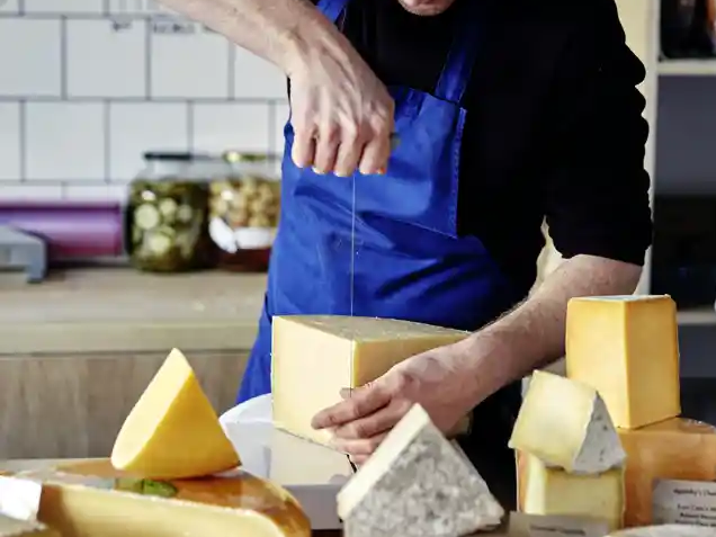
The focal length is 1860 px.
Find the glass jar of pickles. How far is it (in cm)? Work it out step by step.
Location: (169, 214)
Endpoints: (164, 271), (175, 153)
Apparent span = √((175 - 164)² + (271 - 153)²) = 119 px
Real span ≈ 17.0 cm
Distance from the camera = focal length × real span / apparent span = 1860 × 17.0 / 119 = 265.7 cm
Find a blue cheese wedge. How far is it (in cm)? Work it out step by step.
Location: (414, 492)
Endpoints: (338, 513), (479, 475)
Apparent span = √((479 - 338)² + (513 - 475)²) = 146 px
Real span ≈ 10.1 cm
Distance from the camera = focal length × real span / apparent span = 1860 × 10.1 / 146 = 128.7 cm
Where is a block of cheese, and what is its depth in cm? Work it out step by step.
Location: (338, 360)
Endpoints: (273, 387), (459, 331)
Apparent span = √((459 - 273)² + (387 - 331)²) = 194 px
Real span ≈ 18.1 cm
Distance from the camera = focal length × real span / apparent span = 1860 × 18.1 / 194 = 173.5 cm
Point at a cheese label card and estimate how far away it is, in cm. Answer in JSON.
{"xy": [701, 504], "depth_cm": 141.4}
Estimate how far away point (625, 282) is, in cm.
202.8
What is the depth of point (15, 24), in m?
2.692
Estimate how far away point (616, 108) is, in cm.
205.1
